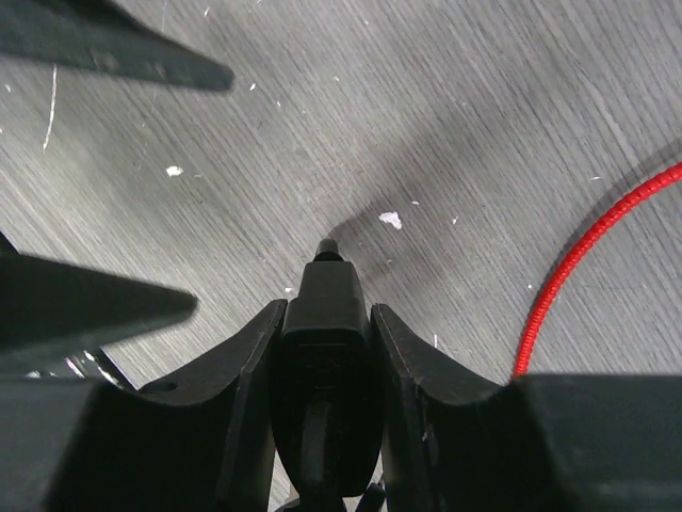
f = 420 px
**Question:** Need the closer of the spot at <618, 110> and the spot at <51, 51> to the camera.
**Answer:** Comparing how far the spot at <618, 110> and the spot at <51, 51> are from the camera, the nearer is the spot at <51, 51>.

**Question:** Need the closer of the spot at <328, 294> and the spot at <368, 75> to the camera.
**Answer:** Comparing how far the spot at <328, 294> and the spot at <368, 75> are from the camera, the nearer is the spot at <328, 294>.

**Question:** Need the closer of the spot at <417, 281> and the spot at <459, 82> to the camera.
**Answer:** Comparing how far the spot at <417, 281> and the spot at <459, 82> are from the camera, the nearer is the spot at <459, 82>.

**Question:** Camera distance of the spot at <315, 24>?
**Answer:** The camera sees the spot at <315, 24> at a depth of 165 mm.

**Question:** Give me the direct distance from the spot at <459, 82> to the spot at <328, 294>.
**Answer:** The straight-line distance between the spot at <459, 82> and the spot at <328, 294> is 104 mm.

